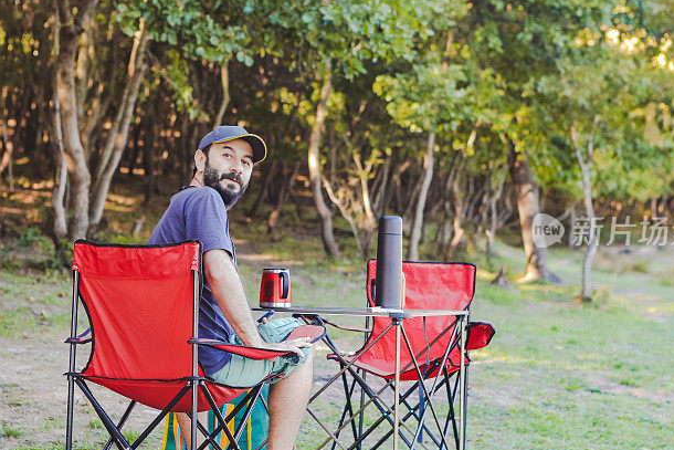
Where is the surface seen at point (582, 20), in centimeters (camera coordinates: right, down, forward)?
(400, -333, 1432)

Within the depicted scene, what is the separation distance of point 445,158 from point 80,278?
1706 cm

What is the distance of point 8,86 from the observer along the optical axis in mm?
22173

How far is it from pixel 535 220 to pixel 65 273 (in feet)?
35.0

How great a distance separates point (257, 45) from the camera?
1110 centimetres

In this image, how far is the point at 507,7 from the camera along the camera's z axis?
50.1 ft

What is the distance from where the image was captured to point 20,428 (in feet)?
16.2

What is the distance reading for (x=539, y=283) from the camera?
18.4 metres

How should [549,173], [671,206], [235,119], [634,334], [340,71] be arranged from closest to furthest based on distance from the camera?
[634,334]
[340,71]
[549,173]
[235,119]
[671,206]

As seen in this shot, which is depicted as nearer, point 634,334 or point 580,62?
point 634,334

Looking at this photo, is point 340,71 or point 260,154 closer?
point 260,154

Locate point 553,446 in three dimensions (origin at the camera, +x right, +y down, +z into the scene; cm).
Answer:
(131, 134, 532)

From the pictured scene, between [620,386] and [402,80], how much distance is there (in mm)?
7723

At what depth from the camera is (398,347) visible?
3.80m

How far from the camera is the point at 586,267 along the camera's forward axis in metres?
15.5

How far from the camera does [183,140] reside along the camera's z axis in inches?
820

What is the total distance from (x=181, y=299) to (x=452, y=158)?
1717 cm

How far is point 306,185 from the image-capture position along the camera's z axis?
32.4 meters

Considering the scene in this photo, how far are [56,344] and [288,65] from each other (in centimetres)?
689

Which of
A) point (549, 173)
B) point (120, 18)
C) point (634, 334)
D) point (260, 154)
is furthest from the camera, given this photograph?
point (549, 173)

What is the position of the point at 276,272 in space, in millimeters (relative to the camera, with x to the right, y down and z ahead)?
(-276, 218, 4025)

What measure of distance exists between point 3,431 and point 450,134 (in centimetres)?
1462

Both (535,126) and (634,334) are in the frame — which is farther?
(535,126)
